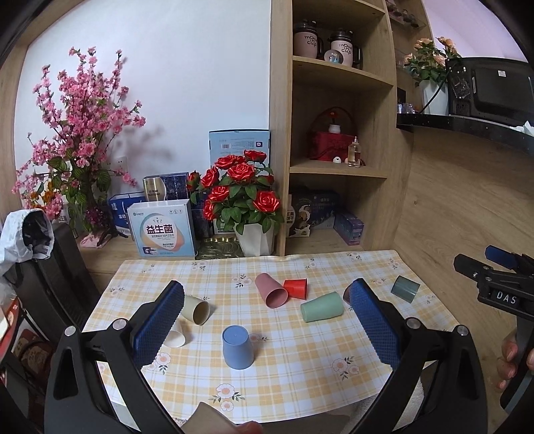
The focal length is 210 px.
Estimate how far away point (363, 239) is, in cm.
89.2
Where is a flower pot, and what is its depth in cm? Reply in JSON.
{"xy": [254, 243], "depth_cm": 75.6}
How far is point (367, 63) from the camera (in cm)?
64.1
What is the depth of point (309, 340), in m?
0.45
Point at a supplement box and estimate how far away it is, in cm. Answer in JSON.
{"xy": [162, 226], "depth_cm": 76.1}
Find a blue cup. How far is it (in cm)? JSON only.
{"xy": [238, 351], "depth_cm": 34.9}
